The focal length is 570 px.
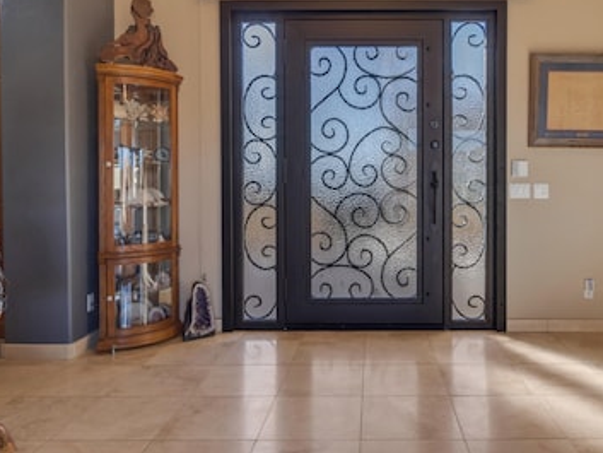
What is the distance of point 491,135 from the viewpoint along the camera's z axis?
14.0 feet

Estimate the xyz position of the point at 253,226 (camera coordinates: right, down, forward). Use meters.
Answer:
(-0.36, -0.01, 4.61)

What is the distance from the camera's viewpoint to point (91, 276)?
4.30 m

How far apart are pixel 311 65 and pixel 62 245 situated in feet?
7.12

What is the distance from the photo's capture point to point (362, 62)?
436 centimetres

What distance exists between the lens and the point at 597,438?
2.61 m

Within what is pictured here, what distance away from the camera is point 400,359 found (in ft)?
12.5

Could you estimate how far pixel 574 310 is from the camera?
4.25 m

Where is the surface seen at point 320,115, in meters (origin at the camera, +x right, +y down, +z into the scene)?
(0.16, -0.87, 4.44)

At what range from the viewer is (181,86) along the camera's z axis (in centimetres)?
451

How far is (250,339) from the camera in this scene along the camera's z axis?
14.5 feet

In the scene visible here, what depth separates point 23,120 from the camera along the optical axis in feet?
13.0

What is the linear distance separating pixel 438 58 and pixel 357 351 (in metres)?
2.26

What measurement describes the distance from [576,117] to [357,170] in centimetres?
173

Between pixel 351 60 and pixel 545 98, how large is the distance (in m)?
1.53

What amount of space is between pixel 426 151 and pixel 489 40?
998mm

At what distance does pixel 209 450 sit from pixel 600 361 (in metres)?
2.51

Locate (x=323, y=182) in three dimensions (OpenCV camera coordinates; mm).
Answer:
(186, -354, 4496)
